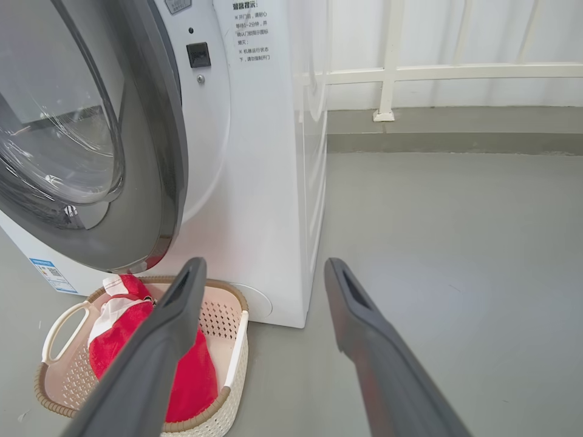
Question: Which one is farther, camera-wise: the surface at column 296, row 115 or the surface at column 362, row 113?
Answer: The surface at column 362, row 113 is the more distant one.

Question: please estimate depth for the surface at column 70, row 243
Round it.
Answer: It's about 40 cm away.

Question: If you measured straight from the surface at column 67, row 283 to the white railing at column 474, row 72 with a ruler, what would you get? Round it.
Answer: 135 cm or so.

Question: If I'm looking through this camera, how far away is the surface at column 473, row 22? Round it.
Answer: Roughly 102 cm.

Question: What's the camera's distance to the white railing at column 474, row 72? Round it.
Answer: The camera is 105 cm from the white railing at column 474, row 72.

